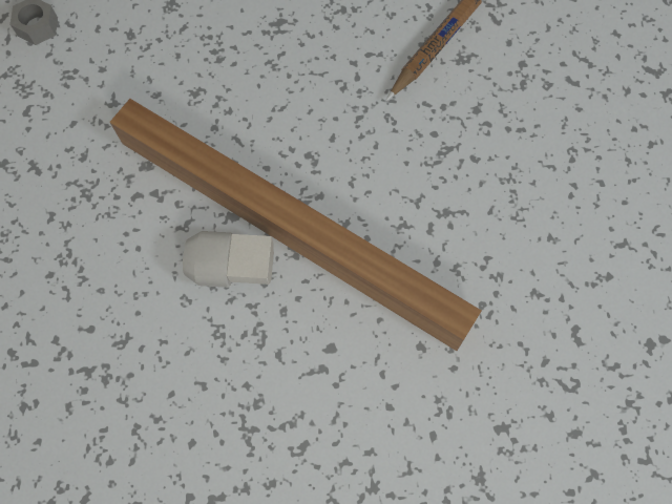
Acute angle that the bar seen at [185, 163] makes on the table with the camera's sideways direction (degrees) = 33 degrees
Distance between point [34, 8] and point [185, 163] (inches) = 5.1 inches
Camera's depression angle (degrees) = 70 degrees
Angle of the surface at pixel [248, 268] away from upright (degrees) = 90 degrees
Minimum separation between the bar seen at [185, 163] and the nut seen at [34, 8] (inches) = 2.7 inches
